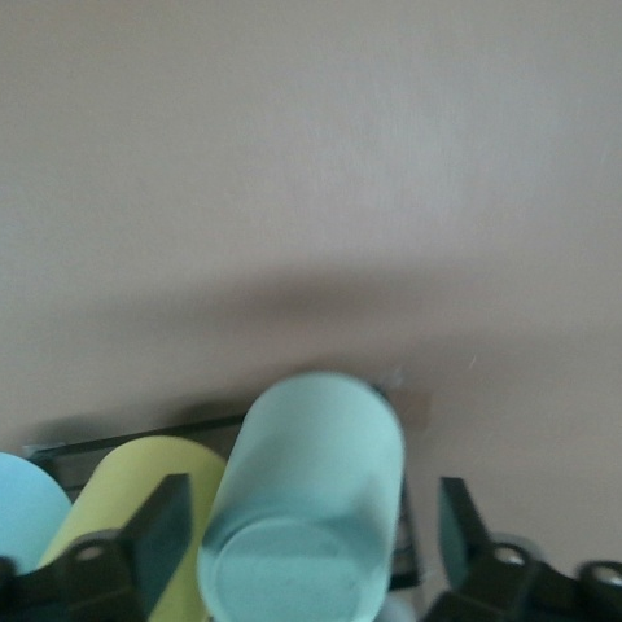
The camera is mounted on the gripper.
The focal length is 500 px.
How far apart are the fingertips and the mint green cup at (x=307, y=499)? Looks like 14 millimetres.
